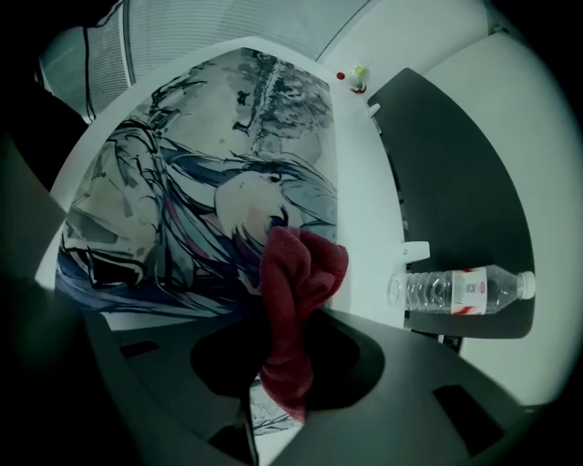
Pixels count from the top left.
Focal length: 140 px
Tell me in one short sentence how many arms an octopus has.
An octopus has eight arms.
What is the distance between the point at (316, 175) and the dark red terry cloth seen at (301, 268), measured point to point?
13.3 centimeters
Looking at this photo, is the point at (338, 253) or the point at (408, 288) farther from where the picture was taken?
The point at (408, 288)
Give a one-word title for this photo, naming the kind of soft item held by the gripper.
Cloth
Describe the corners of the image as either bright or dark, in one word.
Dark
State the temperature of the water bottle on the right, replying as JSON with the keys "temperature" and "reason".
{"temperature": null, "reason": "The photo can't show how warm or cold the bottle is."}
